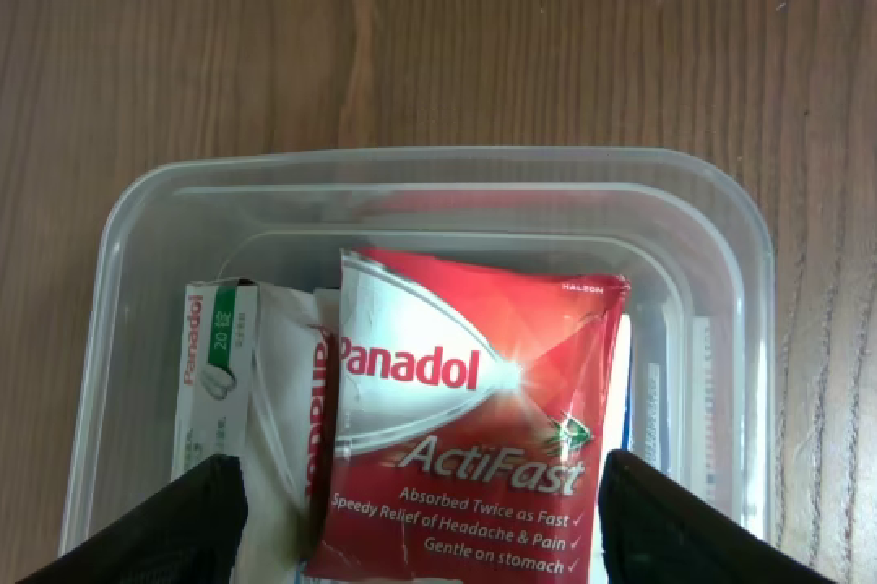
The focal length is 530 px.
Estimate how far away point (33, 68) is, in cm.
27.9
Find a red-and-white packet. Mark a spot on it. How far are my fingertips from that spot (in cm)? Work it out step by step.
Where the fingertips would meet: pixel (403, 479), depth ≈ 9.5 cm
Red-and-white packet: pixel (478, 343), depth ≈ 12.3 cm
Ahead = object depth - fingertip depth = 12.3 - 9.5 = 2.8 cm
Right of the fingertips ≈ 1.7 cm
Down from the fingertips ≈ -2.2 cm
Straight-line distance = √(ahead² + right² + down²) = √(2.8² + 1.7² + (-2.2)²) = 3.9 cm
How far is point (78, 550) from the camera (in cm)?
6.1
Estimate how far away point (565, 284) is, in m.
0.122
